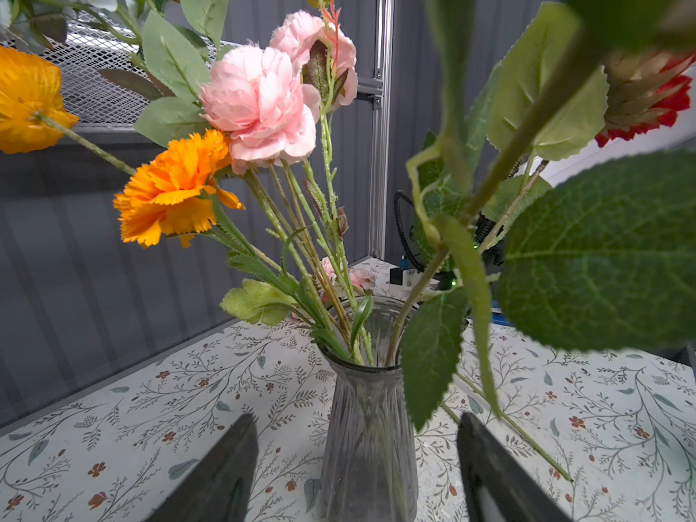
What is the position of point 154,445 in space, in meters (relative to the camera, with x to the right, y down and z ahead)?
(-0.249, 0.222, 0.384)

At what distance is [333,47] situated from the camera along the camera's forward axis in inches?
8.91

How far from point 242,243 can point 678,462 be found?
0.56m

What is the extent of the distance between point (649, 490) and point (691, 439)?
124 mm

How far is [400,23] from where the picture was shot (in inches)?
28.89

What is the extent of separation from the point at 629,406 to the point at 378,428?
43.6 cm

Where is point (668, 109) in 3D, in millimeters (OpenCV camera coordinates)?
(208, -92, 185)

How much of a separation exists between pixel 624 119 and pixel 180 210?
11.27 inches

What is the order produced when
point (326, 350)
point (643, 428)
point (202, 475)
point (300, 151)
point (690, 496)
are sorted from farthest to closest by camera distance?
1. point (643, 428)
2. point (690, 496)
3. point (326, 350)
4. point (300, 151)
5. point (202, 475)

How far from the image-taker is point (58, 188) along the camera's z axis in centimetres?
41.2

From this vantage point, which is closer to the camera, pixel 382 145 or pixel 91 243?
pixel 91 243

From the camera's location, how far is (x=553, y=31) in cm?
16.5

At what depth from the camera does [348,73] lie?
0.24 m

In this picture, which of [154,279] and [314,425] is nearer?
[314,425]

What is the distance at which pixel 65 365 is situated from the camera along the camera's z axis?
468 millimetres

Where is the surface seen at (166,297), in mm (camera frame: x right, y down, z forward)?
(-335, 63, 554)

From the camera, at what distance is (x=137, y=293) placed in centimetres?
51.7

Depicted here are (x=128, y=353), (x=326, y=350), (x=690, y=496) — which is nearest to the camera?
(x=326, y=350)

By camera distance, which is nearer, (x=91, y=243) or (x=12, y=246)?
(x=12, y=246)

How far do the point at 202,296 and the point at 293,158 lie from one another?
507 millimetres

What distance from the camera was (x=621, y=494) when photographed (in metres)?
0.32

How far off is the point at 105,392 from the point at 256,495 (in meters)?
0.30

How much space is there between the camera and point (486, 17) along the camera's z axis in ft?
1.99
